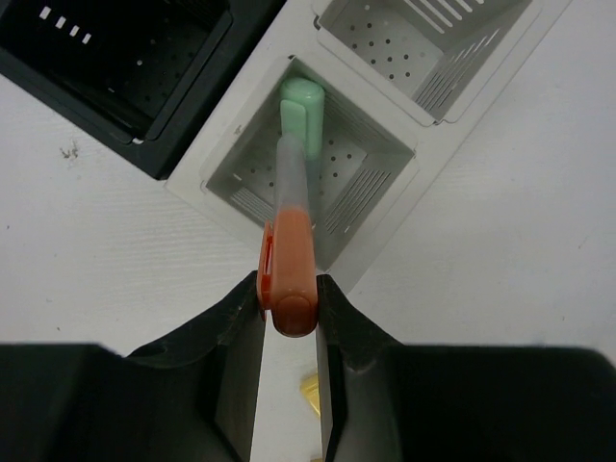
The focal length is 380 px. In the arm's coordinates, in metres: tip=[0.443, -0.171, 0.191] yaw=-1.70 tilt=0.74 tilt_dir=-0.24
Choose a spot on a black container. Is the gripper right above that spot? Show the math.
Black container: pixel (138, 71)
Spot straight below the gripper: (290, 279)
Error right in the image ≈ -0.101 m
Error up in the image ≈ 0.116 m
Image right, in the arm's axes = (cos(yaw), sin(yaw)) = (cos(-1.70), sin(-1.70)) = (-0.129, -0.992)
Image up, in the arm's axes = (-sin(yaw), cos(yaw)) = (0.992, -0.129)
Move = error right × image right + error up × image up = -0.101 × (-0.129, -0.992) + 0.116 × (0.992, -0.129) = (0.128, 0.085) m
Target = tip + move = (0.443, -0.171) + (0.128, 0.085) = (0.571, -0.086) m
Distance to move = √(0.128² + 0.085²) = 0.154 m
Lined up (within 0.02 m)? 0.154 ≥ 0.02, so no
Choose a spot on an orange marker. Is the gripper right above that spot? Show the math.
Orange marker: pixel (287, 267)
Spot straight below the gripper: (290, 279)
Error right in the image ≈ -0.004 m
Error up in the image ≈ 0.012 m
Image right, in the arm's axes = (cos(yaw), sin(yaw)) = (cos(-1.70), sin(-1.70)) = (-0.129, -0.992)
Image up, in the arm's axes = (-sin(yaw), cos(yaw)) = (0.992, -0.129)
Move = error right × image right + error up × image up = -0.004 × (-0.129, -0.992) + 0.012 × (0.992, -0.129) = (0.012, 0.002) m
Target = tip + move = (0.443, -0.171) + (0.012, 0.002) = (0.455, -0.169) m
Distance to move = √(0.012² + 0.002²) = 0.012 m
Lined up (within 0.02 m)? 0.012 < 0.02, so yes
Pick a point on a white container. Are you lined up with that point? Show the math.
White container: pixel (395, 129)
Spot straight below the gripper: (290, 279)
Error right in the image ≈ 0.051 m
Error up in the image ≈ 0.063 m
Image right, in the arm's axes = (cos(yaw), sin(yaw)) = (cos(-1.70), sin(-1.70)) = (-0.129, -0.992)
Image up, in the arm's axes = (-sin(yaw), cos(yaw)) = (0.992, -0.129)
Move = error right × image right + error up × image up = 0.051 × (-0.129, -0.992) + 0.063 × (0.992, -0.129) = (0.056, -0.059) m
Target = tip + move = (0.443, -0.171) + (0.056, -0.059) = (0.499, -0.230) m
Distance to move = √(0.056² + (-0.059)²) = 0.081 m
Lined up (within 0.02 m)? 0.081 ≥ 0.02, so no
